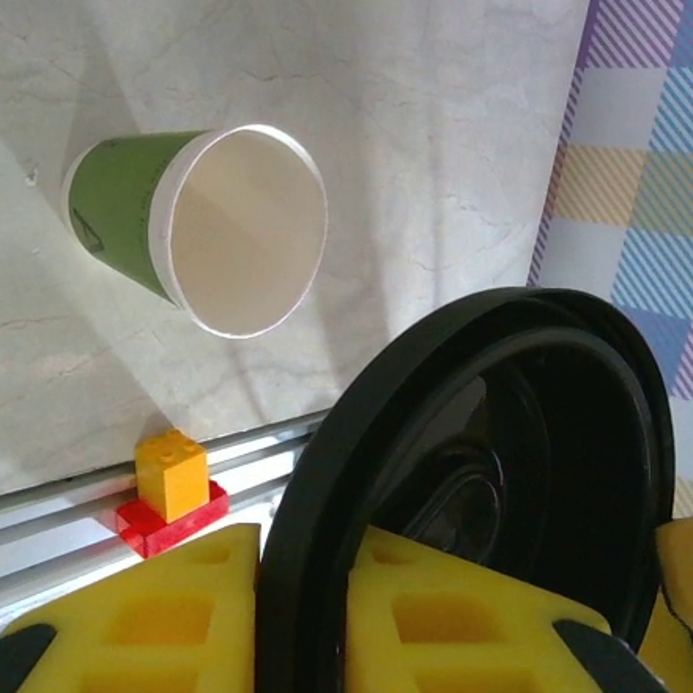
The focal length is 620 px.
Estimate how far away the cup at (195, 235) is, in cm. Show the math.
True span ≈ 11.2 cm
Endpoints: (85, 246), (326, 223)
Span in the image = √((326 - 85)² + (246 - 223)²) = 242 px
Depth = focal length · true span / span in the image = 620 · 11.2 / 242 = 28.7 cm
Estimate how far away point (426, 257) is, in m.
0.554
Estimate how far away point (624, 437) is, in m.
0.111
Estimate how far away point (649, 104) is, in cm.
68.1
